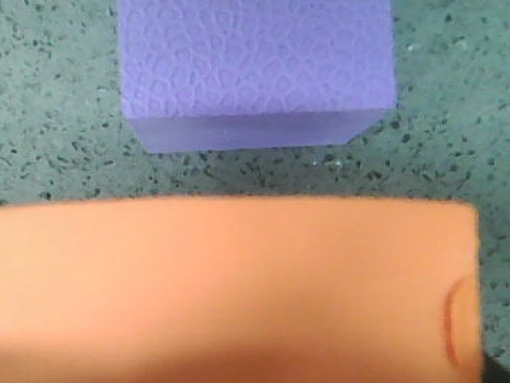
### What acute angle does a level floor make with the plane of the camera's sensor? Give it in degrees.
roughly 5°

